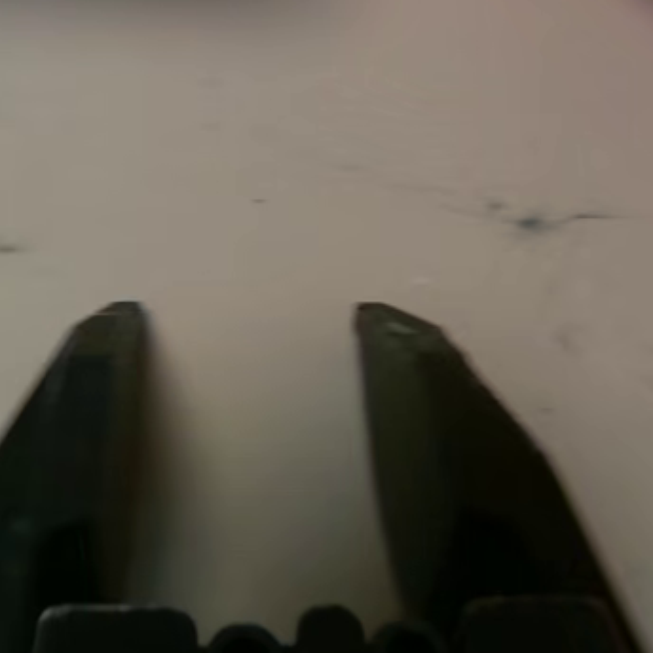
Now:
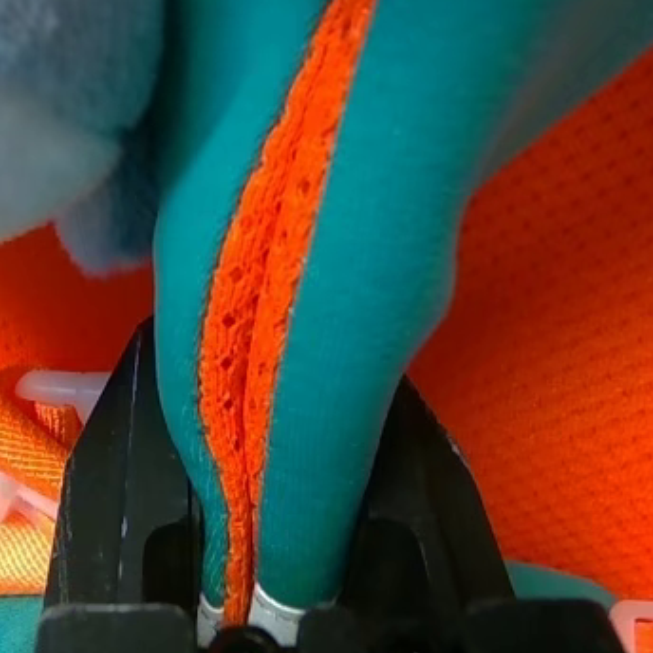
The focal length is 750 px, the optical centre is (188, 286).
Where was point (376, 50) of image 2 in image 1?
out of view
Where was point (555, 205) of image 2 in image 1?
out of view
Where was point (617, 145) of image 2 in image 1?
out of view
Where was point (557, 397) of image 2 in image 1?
out of view
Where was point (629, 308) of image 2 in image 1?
out of view
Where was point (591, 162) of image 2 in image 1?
out of view
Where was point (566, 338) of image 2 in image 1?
out of view
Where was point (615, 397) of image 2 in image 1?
out of view
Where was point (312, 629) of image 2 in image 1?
on the gripper
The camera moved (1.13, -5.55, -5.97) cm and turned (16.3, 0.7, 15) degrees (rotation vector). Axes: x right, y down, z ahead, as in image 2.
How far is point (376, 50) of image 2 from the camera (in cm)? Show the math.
Same point in image 1: out of view, so can't triangulate
Depth ≈ 6.0 cm
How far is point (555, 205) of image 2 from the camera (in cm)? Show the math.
Same point in image 1: out of view, so can't triangulate
Depth ≈ 10.3 cm
